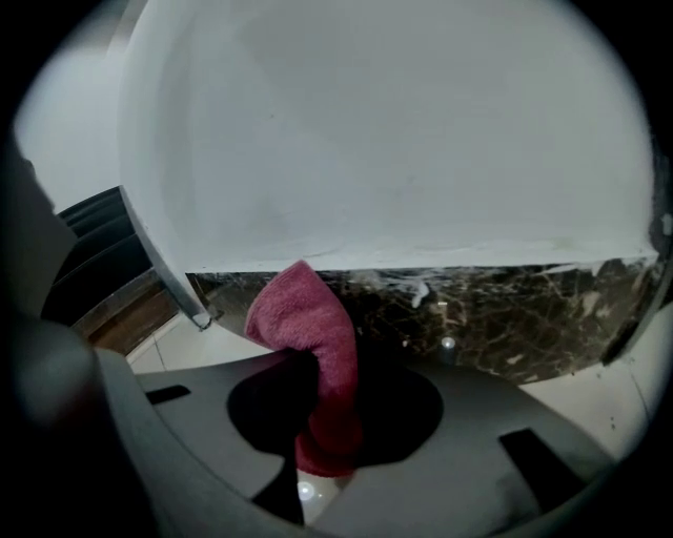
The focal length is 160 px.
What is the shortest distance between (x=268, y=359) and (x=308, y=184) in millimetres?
101

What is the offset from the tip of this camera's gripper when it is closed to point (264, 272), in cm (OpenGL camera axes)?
(-5.5, 4.4, -2.2)

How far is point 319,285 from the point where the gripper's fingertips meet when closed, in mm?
40

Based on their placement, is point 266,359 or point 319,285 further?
point 319,285

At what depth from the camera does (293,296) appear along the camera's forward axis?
0.09 meters

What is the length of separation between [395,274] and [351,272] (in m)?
0.02

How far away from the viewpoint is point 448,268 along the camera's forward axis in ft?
0.21

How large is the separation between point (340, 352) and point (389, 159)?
10.8cm

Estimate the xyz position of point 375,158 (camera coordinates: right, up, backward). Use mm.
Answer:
(20, 52, -70)

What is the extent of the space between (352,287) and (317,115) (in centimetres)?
10.3

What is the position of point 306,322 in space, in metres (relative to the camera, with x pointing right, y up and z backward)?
(-0.017, -0.035, -0.088)

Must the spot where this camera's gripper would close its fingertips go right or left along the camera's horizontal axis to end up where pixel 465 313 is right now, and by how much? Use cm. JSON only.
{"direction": "right", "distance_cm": 7.6}

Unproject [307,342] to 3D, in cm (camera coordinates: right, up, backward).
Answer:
(-1.7, -4.5, -8.3)

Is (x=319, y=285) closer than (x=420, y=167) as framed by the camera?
No

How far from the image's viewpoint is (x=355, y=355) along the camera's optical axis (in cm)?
9.0

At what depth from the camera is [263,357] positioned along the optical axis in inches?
2.85

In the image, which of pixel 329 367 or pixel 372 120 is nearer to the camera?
pixel 372 120

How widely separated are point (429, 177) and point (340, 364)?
0.365 ft

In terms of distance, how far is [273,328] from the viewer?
91mm

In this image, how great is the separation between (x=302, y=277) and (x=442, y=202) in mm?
87

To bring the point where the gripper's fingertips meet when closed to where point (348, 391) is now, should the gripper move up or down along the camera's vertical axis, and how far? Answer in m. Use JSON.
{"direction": "down", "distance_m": 0.027}

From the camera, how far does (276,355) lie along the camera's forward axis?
0.08m

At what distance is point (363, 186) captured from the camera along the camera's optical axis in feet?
0.26

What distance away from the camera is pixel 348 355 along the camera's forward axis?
8.7 cm

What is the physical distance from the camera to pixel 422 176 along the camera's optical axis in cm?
6.5
